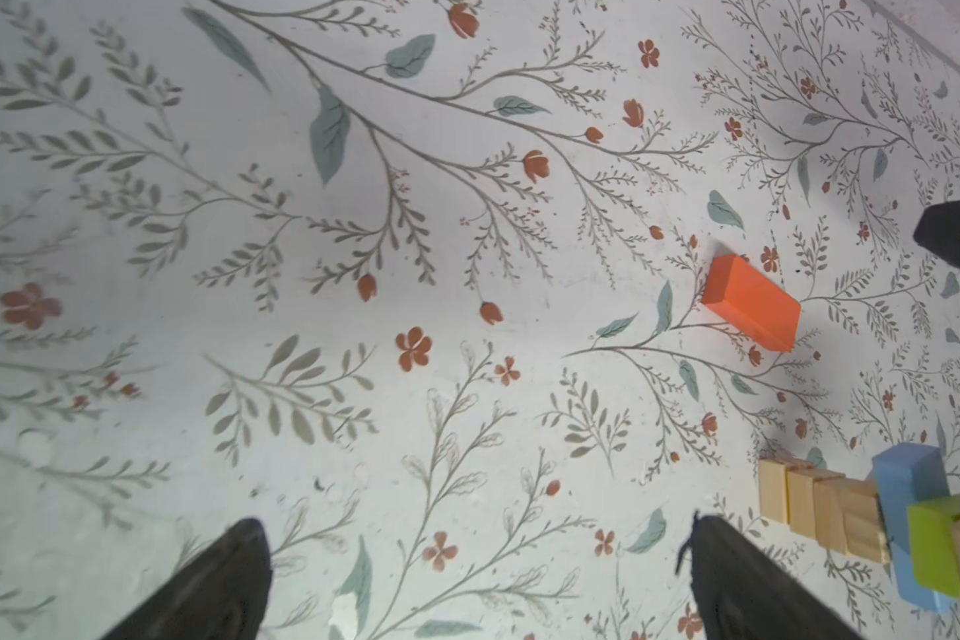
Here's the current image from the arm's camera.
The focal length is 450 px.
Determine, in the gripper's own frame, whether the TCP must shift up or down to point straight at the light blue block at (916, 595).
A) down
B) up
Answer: A
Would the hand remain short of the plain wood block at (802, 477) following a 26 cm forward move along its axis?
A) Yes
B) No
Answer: B
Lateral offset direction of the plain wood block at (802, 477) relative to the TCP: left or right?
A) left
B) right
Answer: B
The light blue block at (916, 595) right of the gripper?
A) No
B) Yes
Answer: B
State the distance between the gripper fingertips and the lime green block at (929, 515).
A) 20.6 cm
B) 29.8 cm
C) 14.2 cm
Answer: A
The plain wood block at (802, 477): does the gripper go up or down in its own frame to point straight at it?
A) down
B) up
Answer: A
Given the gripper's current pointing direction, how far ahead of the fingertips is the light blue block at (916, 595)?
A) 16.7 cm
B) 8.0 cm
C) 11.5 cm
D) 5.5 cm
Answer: D
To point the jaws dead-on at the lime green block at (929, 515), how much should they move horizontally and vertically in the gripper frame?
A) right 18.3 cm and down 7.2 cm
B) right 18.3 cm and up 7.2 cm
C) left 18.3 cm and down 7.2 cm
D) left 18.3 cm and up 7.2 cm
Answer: A
